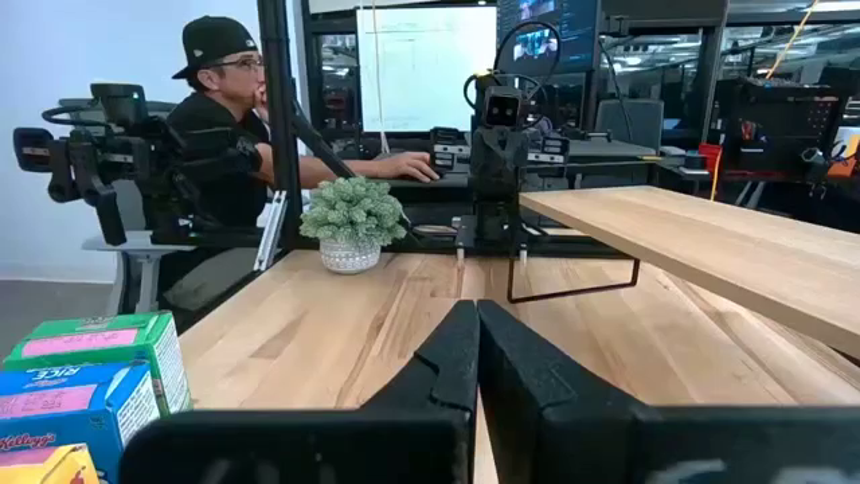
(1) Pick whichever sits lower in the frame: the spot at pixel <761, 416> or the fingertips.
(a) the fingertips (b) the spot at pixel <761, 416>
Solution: b
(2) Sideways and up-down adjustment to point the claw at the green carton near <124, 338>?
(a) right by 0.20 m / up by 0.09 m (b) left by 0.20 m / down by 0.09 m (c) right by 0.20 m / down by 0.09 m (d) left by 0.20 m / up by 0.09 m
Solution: b
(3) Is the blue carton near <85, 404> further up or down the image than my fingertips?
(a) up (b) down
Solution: b
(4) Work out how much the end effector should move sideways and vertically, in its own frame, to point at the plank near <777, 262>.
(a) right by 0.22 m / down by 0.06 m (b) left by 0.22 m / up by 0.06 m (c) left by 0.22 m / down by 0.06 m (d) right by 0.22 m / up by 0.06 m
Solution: a
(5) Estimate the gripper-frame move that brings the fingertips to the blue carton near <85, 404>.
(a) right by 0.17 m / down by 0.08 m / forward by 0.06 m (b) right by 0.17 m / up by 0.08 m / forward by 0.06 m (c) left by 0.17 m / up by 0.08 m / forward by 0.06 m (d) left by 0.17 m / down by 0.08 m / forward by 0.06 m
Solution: d
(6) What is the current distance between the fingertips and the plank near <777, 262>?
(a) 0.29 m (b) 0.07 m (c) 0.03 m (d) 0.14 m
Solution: a
